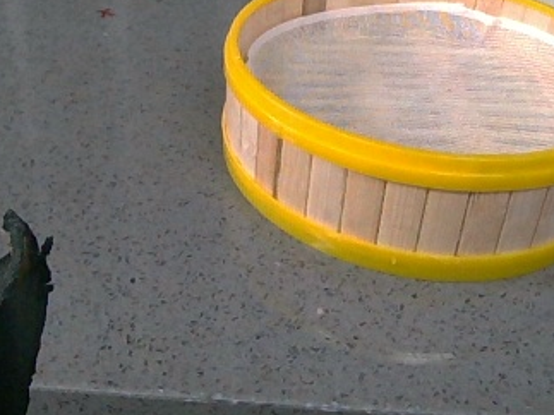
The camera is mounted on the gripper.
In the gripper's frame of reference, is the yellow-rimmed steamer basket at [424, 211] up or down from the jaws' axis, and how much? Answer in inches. Down: 4.4 inches
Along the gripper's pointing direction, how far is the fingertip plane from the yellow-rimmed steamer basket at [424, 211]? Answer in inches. 6.3 inches
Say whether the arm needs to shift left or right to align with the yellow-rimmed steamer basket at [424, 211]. Right
